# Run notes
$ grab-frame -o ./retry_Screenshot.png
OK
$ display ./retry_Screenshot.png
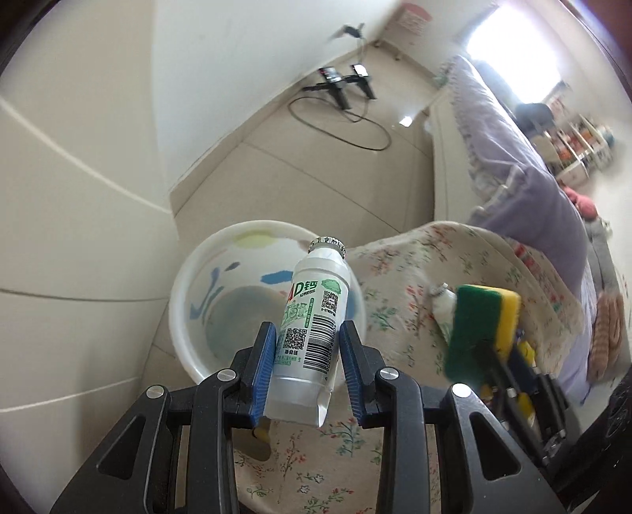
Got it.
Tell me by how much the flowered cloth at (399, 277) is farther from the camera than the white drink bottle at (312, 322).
16.7 cm
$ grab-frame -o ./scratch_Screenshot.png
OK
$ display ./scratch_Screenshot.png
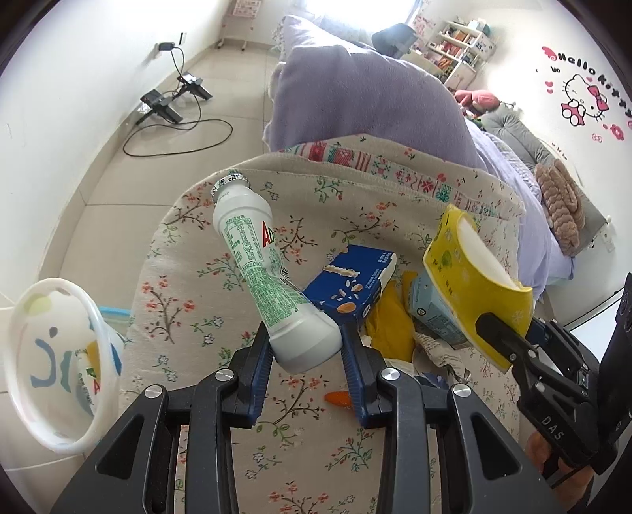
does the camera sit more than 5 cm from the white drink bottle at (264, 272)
yes
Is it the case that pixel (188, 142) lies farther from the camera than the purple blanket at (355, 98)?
yes
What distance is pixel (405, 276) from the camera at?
27.8 cm
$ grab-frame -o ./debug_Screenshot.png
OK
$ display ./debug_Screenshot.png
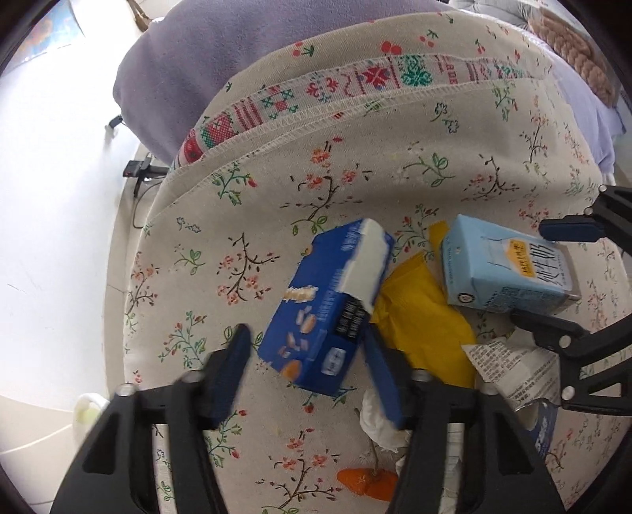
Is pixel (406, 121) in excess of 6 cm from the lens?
yes
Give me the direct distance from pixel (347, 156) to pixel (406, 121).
4.3 cm
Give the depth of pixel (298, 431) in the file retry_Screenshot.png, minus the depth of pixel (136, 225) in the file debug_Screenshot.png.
-55.0 cm
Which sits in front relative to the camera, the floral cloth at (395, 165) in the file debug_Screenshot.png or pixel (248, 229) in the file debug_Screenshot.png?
the floral cloth at (395, 165) in the file debug_Screenshot.png
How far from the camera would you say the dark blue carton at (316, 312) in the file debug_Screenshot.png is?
11.5 cm
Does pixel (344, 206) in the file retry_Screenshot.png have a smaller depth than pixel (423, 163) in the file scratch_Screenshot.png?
no
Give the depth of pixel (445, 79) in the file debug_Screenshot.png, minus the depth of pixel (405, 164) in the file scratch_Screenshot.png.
-13.2 cm
